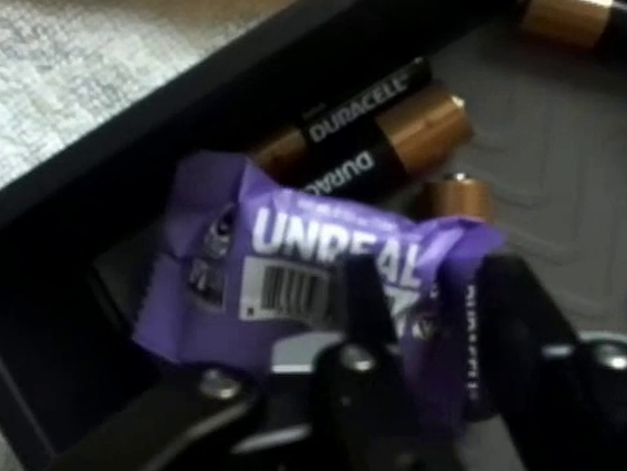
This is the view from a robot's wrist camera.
From the viewpoint of this photo, the towel at (12,61) is 199 mm away.
From the viewpoint of this photo, the purple packet at (273,283) is 167 mm away.
From the viewpoint of this photo, the spot at pixel (584,204) is 203 mm away.
